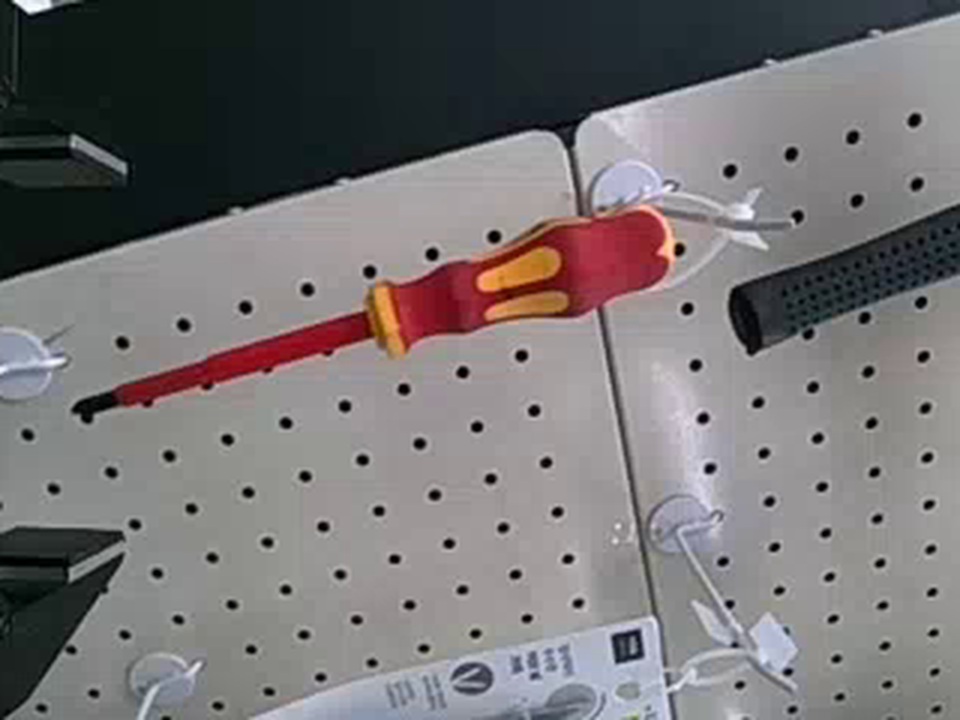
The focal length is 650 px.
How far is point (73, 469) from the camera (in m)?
0.31
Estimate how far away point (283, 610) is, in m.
0.34
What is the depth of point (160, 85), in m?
0.28
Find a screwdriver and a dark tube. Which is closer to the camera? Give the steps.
Screwdriver: at (526, 280), depth ≈ 20.2 cm
Dark tube: at (901, 262), depth ≈ 22.4 cm
Comparison: 20.2 < 22.4
Closer to the camera: screwdriver
